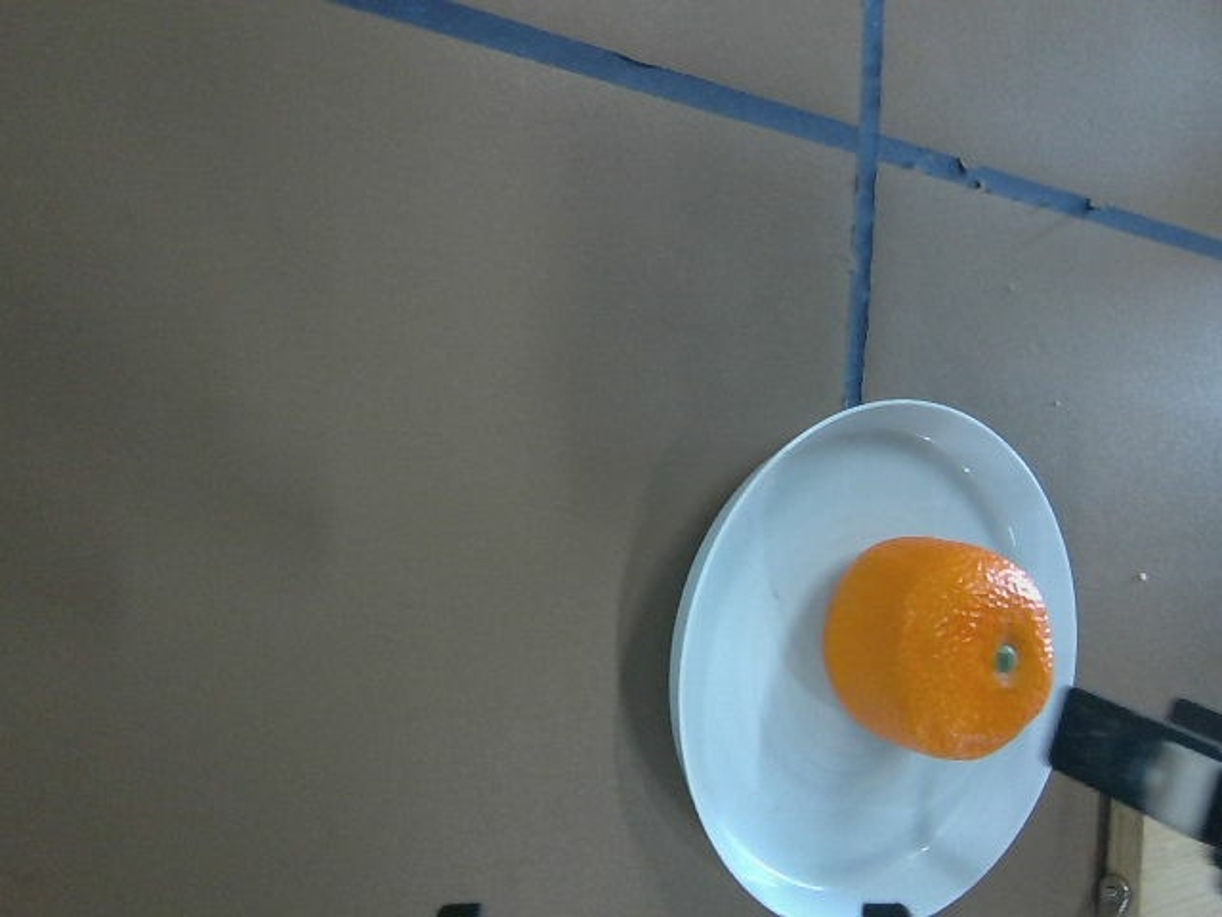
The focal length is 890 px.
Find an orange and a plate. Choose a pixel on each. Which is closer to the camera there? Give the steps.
Orange: at (936, 635), depth: about 28.3 cm
Plate: at (825, 816), depth: about 32.5 cm
Compare the depths: 28.3 < 32.5
Closer: orange
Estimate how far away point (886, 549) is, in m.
0.316
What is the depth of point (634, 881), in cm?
29.2
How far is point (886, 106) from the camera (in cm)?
33.2
